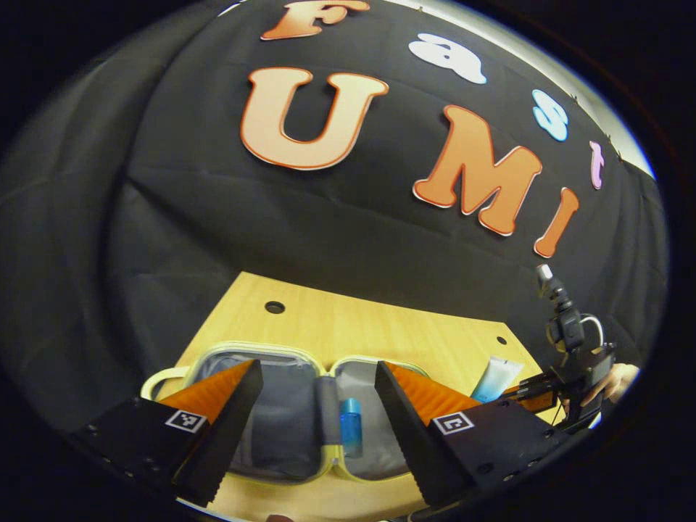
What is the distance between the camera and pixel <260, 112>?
Roughly 32.2 cm.
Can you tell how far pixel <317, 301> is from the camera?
It's roughly 47.0 cm from the lens.
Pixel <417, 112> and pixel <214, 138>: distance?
It's about 40.8 cm.
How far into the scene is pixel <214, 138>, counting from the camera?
The camera is 34.7 cm from pixel <214, 138>.
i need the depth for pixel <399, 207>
The camera is 46.4 cm from pixel <399, 207>.
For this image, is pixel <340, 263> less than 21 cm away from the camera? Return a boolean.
False
